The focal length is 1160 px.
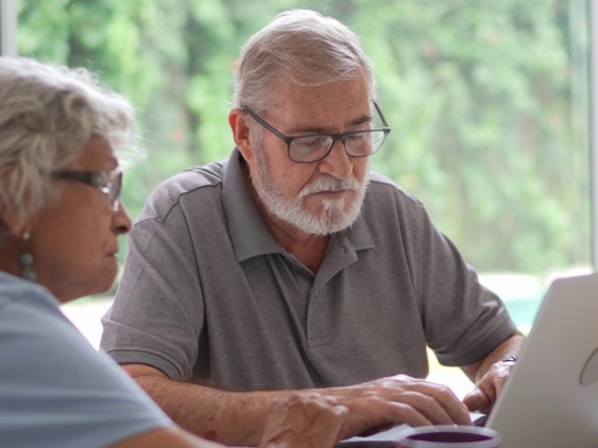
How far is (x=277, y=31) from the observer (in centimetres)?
164

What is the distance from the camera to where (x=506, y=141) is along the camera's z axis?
347 inches

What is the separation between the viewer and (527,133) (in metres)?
8.84

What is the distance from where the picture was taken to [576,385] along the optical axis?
1.16m

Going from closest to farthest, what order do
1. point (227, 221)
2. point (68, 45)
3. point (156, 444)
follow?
point (156, 444)
point (227, 221)
point (68, 45)

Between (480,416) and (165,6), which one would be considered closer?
(480,416)

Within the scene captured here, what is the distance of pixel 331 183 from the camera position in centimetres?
161

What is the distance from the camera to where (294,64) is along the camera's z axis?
63.1 inches

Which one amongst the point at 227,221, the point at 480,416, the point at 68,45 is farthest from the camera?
the point at 68,45

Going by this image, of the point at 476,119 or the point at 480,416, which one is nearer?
the point at 480,416

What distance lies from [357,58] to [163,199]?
34 cm

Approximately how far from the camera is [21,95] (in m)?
1.10

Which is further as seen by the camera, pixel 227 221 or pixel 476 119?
pixel 476 119

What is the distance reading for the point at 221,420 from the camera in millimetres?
1328

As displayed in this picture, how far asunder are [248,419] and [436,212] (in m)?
7.49

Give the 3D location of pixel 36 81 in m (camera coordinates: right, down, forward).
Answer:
(-0.26, -0.14, 1.12)

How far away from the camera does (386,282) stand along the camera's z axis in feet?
5.63

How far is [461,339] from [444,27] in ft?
24.1

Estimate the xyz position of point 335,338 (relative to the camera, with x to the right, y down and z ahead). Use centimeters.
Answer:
(5, 16, 165)

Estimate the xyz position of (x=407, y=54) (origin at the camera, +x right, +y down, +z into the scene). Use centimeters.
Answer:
(83, -129, 882)

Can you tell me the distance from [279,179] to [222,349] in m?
0.25

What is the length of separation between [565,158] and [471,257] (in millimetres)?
1048

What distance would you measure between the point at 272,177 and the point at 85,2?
676 cm
